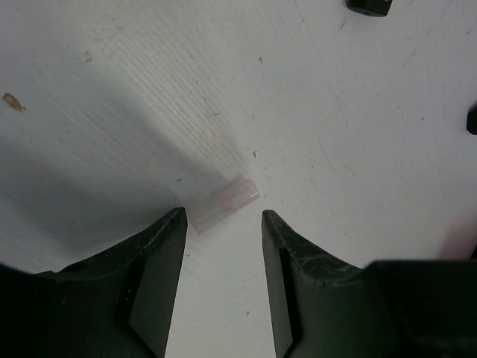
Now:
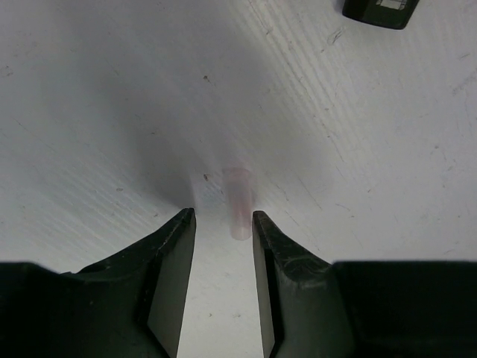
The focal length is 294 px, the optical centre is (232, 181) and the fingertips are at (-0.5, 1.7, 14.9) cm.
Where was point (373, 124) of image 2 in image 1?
[364, 92]
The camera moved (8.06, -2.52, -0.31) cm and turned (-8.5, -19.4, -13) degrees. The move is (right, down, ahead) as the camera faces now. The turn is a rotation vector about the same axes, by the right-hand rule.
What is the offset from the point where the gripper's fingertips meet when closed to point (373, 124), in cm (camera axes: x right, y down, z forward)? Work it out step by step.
Same point in image 1: (364, 92)
Lens distortion: small
Without the rotation = (364, 92) rotated by (8.5, 19.4, 13) degrees = (557, 66)
Parallax in x = 557 - 373 = 184 px
Pixels from centre = 557 - 232 = 325 px
Depth = (focal length * move right - pixels from centre * move ahead) / parallax = (294 * 8.06 - 325 * (-0.31)) / 184 = (2369.64 - (-100.75)) / 184 = 2470.39 / 184 = 13.4 cm
Right of the camera = (x - centre x) * depth / focal length = (373 - 232) * 13.4 / 294 = 6.4 cm
Down from the camera = (y - centre y) * depth / focal length = (124 - 181) * 13.4 / 294 = -2.6 cm
From the fingertips = (right, down, depth) - fingertips = (6.4, -2.6, 13.4) - (-0.5, 1.7, 14.9) = (6.9, -4.3, -1.5) cm
Between the fingers? no
